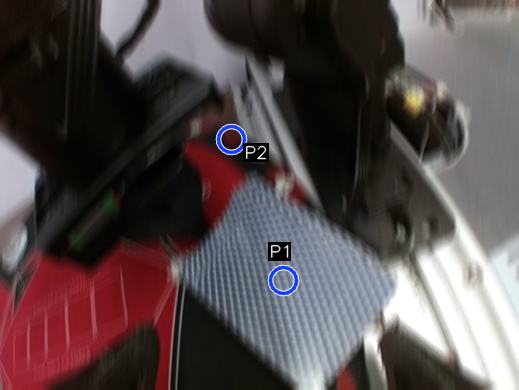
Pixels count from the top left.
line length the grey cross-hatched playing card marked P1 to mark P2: 14.0 cm
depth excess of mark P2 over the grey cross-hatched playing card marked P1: 9.0 cm
